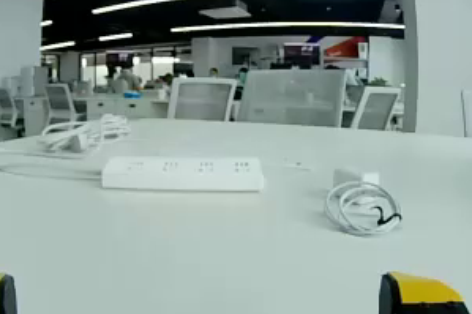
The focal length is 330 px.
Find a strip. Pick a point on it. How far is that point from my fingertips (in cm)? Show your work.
Where the fingertips would meet: pixel (226, 271), depth ~ 12.8 cm
Strip: pixel (182, 174), depth ~ 40.5 cm
Forward = object depth - fingertip depth = 40.5 - 12.8 = 27.7 cm
Right of the fingertips ~ -3.2 cm
Down from the fingertips ~ -0.8 cm
Total distance = sqrt(forward**2 + right**2 + down**2) = sqrt(27.7**2 + (-3.2)**2 + (-0.8)**2) = 27.9 cm
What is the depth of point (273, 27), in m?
4.53
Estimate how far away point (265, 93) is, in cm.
133.7
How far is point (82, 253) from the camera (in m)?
0.25
